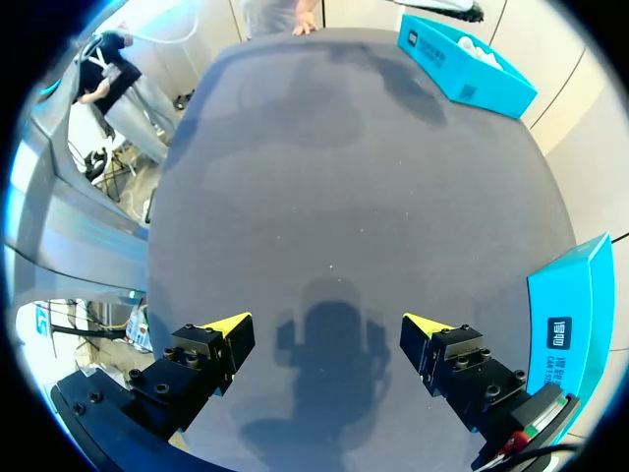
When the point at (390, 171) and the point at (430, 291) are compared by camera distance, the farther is the point at (390, 171).
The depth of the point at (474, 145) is 11.7 inches.
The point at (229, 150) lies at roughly 11.9 inches from the camera.
